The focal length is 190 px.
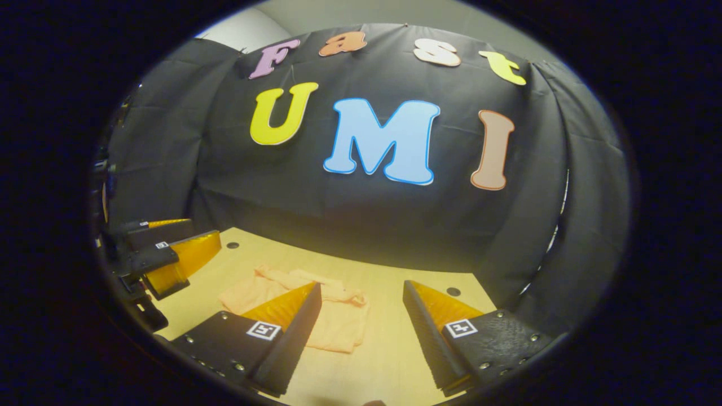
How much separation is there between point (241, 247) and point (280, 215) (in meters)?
0.22

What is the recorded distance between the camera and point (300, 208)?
2.043 ft

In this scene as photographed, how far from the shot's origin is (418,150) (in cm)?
49.2

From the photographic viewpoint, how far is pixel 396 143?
502 millimetres

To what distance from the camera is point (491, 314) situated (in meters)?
0.06

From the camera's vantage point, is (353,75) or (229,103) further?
(229,103)

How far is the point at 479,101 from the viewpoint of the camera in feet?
1.30

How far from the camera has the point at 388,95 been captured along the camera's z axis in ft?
1.55

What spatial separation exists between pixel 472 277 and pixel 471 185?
41.1 cm

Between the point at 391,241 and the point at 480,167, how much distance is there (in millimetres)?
408

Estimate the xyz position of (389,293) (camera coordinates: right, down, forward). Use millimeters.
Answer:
(84, 292, 483)

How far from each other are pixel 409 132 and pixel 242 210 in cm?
74.1

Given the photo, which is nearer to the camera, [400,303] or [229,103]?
[400,303]

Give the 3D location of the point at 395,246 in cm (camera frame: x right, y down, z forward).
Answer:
(11.7, 15.4, 61.0)

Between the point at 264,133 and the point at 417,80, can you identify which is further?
the point at 264,133

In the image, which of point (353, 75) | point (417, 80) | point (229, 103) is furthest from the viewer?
point (229, 103)

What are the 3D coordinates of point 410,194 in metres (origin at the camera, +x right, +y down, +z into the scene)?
(0.150, -0.047, 0.539)

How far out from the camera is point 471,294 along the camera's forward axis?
46.4cm

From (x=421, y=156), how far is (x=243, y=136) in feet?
2.34

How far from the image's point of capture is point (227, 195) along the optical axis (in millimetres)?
660

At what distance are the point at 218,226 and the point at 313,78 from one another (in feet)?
3.01

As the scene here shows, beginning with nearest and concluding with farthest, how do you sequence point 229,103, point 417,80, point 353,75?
1. point 417,80
2. point 353,75
3. point 229,103

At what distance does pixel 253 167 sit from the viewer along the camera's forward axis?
2.034ft
